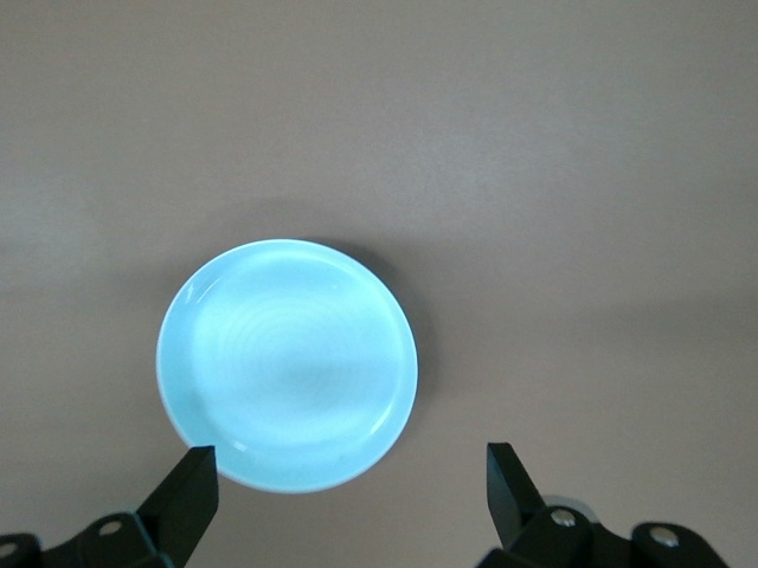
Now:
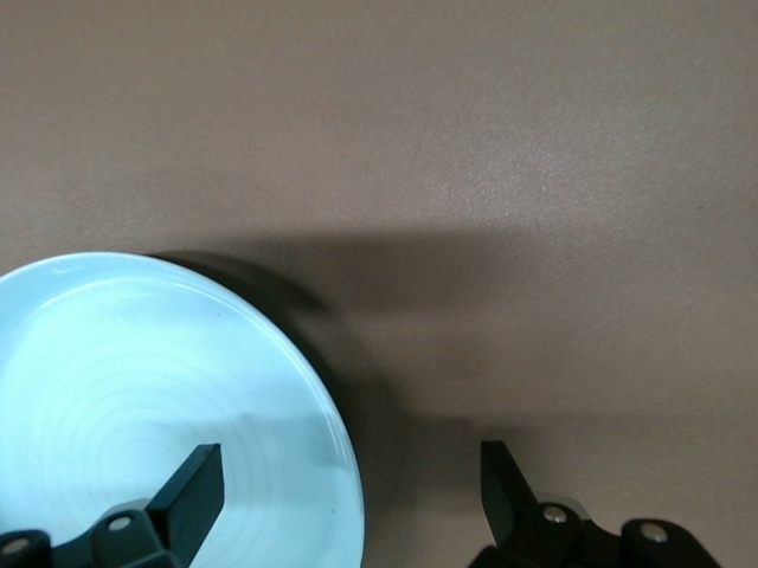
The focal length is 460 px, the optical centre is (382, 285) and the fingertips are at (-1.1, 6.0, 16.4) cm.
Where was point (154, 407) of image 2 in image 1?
[305, 330]
